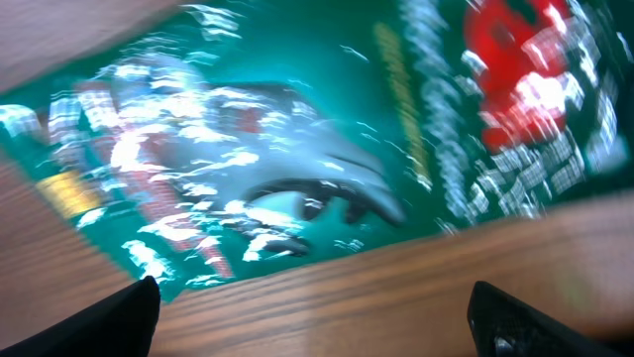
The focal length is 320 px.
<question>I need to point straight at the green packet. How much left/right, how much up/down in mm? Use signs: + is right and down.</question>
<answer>(-8, -31)</answer>
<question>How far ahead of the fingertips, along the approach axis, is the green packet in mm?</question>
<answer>60</answer>
